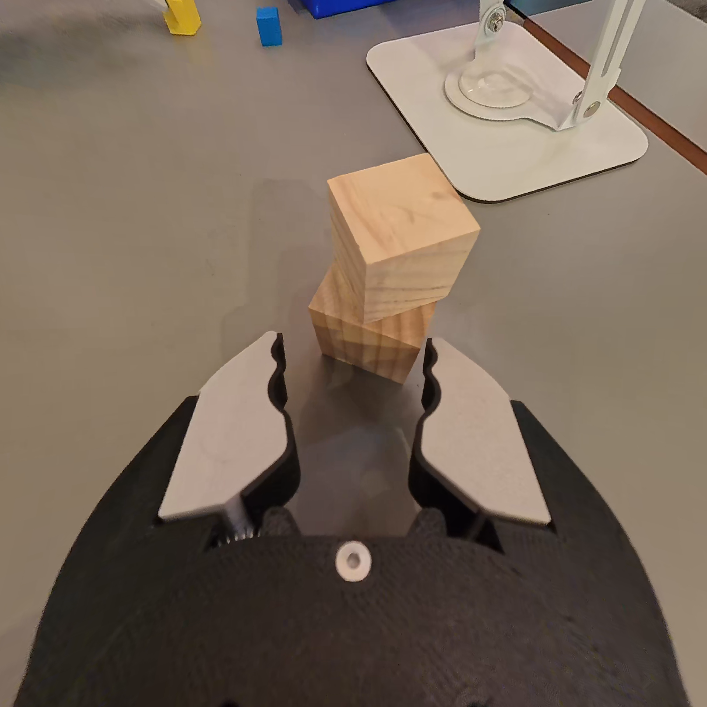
measured depth of the bin at (344,7):
32.0cm.
3D dist the blue cube at (268,26) to the bin at (344,7):
9.7cm.
deeper of the point at (493,474) and the blue cube at (268,26):
The blue cube at (268,26).
distance from camera to the point at (432,113):
25.1cm.
